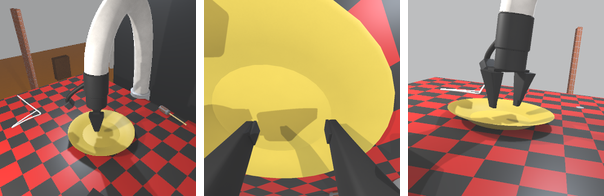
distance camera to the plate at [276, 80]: 9.7 cm
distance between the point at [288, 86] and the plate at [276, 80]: 1.1 cm
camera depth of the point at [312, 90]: 10.3 cm
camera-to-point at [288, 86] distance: 10.1 cm
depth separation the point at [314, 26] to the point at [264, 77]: 3.4 cm
